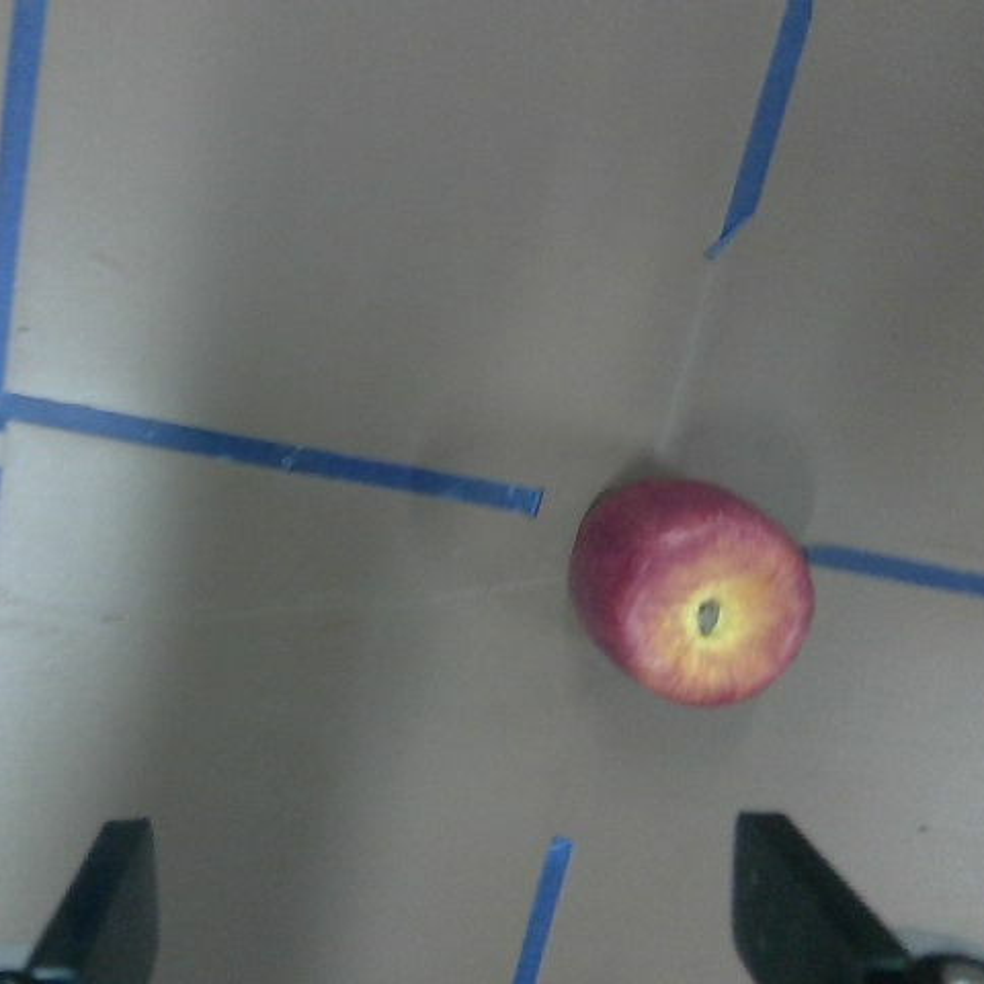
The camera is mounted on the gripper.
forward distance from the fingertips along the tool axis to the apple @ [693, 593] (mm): 140
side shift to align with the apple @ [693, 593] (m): right: 0.090
